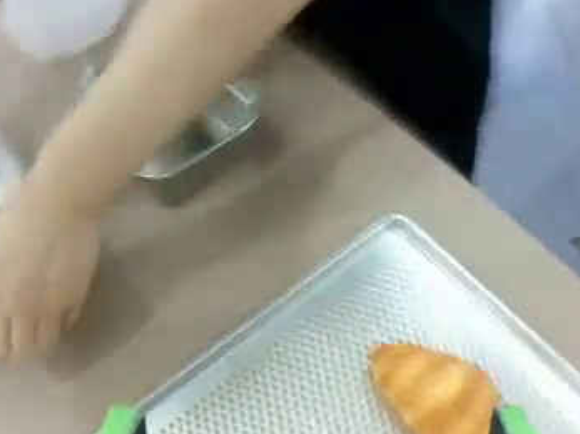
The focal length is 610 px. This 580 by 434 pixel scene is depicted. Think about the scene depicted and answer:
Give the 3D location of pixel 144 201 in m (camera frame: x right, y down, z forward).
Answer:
(-0.139, -0.016, 0.568)

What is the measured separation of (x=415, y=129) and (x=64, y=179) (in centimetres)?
54.6

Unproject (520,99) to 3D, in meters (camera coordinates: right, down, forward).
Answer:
(0.744, -0.390, 1.842)

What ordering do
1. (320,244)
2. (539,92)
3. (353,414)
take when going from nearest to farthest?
(353,414), (320,244), (539,92)

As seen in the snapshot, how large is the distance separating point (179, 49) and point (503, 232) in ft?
1.086

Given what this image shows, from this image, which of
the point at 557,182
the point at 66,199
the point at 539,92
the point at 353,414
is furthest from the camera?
the point at 539,92

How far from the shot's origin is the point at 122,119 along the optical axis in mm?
392

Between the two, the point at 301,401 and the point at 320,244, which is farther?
the point at 320,244

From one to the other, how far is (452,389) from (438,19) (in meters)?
0.425

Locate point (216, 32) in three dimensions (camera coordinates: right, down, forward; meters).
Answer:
(-0.049, -0.123, 0.387)

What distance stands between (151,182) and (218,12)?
19.3 cm

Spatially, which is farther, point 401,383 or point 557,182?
point 557,182

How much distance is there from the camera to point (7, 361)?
48.1 cm

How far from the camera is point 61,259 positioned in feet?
1.366

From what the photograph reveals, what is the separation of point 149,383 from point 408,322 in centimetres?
21.8

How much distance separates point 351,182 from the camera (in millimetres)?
569

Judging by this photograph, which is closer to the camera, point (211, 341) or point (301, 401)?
point (301, 401)

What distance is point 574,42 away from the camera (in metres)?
2.013

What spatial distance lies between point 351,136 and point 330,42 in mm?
187

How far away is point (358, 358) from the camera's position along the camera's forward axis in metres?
0.471

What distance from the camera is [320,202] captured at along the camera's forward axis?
558 millimetres

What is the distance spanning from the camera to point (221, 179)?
576 mm

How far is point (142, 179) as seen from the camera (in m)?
0.529
